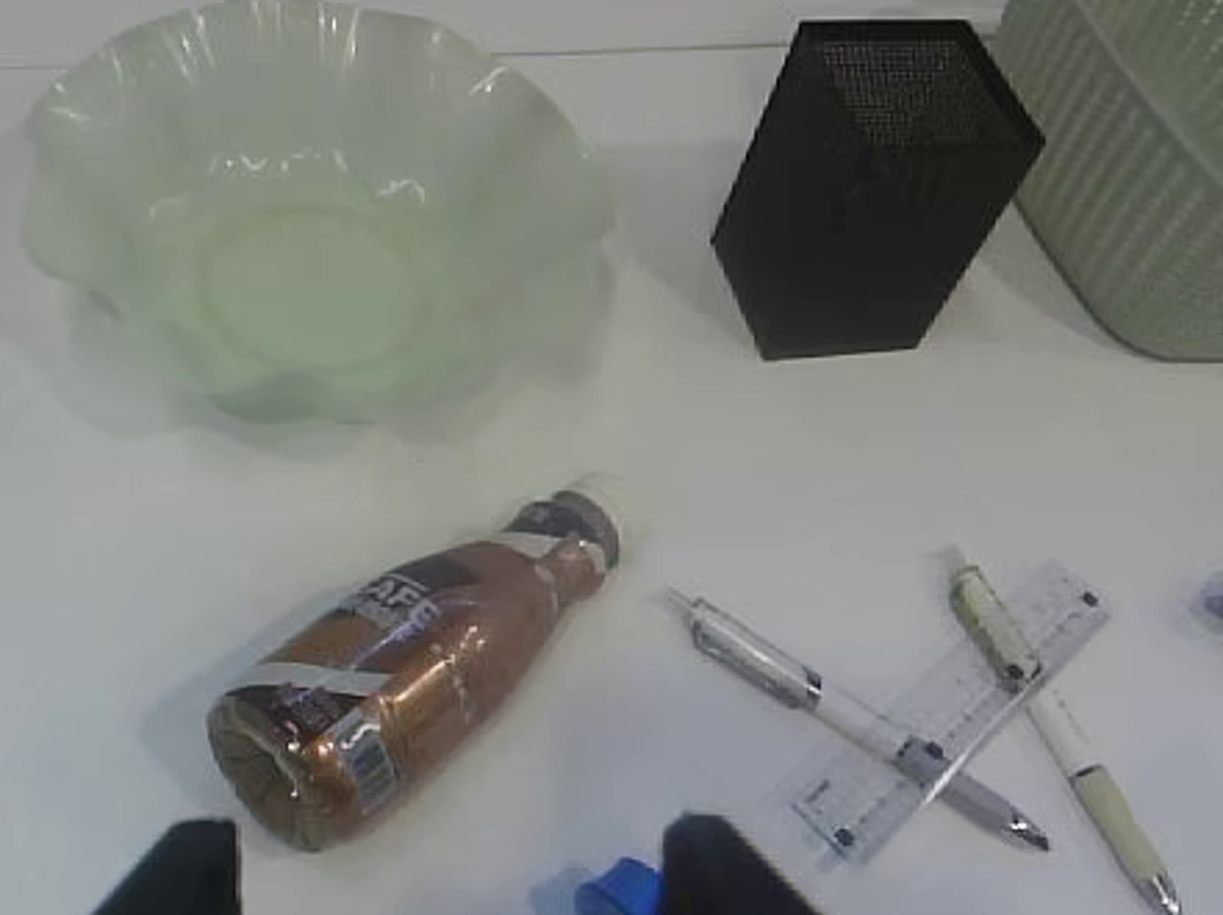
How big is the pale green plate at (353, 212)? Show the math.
Real span ~ 21.2 cm
Opposite edges: (33, 191), (611, 224)
Span in pixels = sqrt((611 - 33)**2 + (224 - 191)**2) = 579 px
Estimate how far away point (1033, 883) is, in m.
0.449
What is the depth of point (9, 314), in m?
0.519
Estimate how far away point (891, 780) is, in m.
0.459
